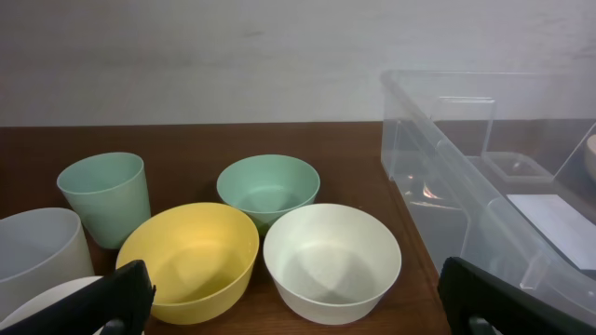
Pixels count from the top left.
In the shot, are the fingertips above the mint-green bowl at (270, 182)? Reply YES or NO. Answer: NO
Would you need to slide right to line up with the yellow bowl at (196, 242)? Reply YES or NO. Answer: NO
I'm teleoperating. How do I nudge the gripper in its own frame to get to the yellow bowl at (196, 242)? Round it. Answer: left by 0.11 meters, down by 0.14 meters and forward by 0.18 meters
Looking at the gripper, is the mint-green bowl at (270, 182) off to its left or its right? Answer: left
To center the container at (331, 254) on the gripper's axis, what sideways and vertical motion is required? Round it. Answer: right by 0.04 meters and down by 0.15 meters
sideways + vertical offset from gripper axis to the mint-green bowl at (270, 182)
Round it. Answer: left by 0.04 meters and down by 0.13 meters
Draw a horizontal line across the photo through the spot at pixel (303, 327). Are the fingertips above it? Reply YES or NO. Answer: YES
